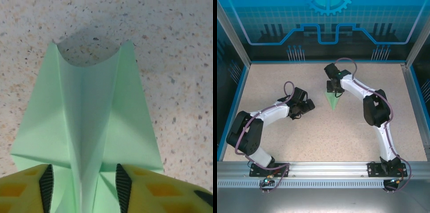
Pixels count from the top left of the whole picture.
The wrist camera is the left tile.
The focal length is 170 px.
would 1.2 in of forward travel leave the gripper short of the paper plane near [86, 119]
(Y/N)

Y

